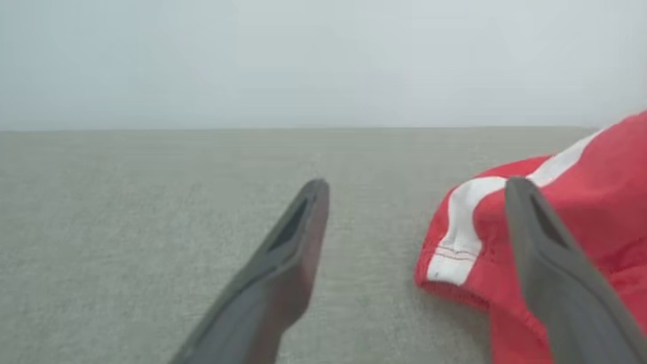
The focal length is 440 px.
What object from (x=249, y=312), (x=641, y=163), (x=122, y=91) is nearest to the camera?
(x=249, y=312)

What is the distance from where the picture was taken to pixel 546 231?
8.4 centimetres

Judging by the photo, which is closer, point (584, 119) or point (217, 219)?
point (217, 219)

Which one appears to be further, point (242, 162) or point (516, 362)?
point (242, 162)

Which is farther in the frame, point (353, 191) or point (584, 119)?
point (584, 119)

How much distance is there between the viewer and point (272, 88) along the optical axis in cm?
57.0

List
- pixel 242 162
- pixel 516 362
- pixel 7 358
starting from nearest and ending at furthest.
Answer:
pixel 516 362
pixel 7 358
pixel 242 162

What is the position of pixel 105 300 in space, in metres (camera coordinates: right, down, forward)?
(-0.106, 0.059, 0.236)

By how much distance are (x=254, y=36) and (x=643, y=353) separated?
53.7 centimetres

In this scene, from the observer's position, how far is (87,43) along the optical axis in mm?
525

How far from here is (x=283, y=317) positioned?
0.283 ft

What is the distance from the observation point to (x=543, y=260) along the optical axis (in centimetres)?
7.6

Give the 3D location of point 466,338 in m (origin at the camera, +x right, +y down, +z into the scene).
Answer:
(0.074, 0.082, 0.214)

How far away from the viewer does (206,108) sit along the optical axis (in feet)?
1.889

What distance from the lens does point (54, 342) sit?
0.217 metres

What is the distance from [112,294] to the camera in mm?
240

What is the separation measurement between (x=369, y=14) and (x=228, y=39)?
6.74 inches

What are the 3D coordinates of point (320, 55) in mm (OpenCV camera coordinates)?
(-1, -160, 555)

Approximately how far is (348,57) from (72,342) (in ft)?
1.439

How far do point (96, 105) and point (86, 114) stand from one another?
0.017 meters

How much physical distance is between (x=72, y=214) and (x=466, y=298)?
24.4 cm

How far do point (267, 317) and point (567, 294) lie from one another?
0.174 ft

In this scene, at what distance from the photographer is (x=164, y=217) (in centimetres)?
29.2
